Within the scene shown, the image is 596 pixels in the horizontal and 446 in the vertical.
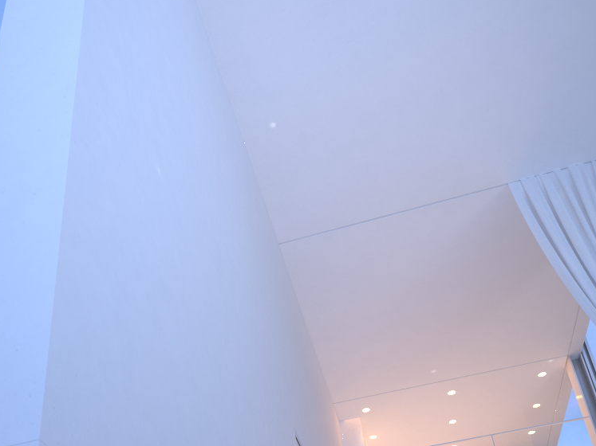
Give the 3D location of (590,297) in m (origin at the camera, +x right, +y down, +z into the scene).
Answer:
(1.32, 0.33, 3.12)

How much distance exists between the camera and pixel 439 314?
4411 mm

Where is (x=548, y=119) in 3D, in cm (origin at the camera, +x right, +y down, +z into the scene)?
(117, -44, 353)

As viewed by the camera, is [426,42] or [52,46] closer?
[52,46]

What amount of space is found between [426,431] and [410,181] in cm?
263

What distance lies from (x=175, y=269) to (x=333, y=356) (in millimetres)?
3121

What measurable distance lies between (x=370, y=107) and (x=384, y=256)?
937 mm

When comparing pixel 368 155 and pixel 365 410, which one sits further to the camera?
pixel 365 410

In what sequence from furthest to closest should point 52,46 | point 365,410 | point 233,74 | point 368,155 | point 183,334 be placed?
point 365,410 > point 368,155 > point 233,74 > point 183,334 > point 52,46

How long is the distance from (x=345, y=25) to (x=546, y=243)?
4.42 ft

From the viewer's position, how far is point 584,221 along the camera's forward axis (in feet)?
11.2

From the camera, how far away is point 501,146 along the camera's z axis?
3.60 metres

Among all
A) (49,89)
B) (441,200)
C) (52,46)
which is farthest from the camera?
(441,200)

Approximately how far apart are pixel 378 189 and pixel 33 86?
2.50 m

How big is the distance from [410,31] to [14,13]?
6.36ft

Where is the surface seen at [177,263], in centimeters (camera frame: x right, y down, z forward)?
(-29, 9, 166)

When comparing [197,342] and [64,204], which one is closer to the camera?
[64,204]

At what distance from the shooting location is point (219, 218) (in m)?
2.33

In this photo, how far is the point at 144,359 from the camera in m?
1.23

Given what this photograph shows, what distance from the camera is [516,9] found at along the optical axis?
3.18 m

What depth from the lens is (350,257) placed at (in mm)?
3988

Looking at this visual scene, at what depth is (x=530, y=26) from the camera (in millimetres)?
3230

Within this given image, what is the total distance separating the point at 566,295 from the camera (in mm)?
4418
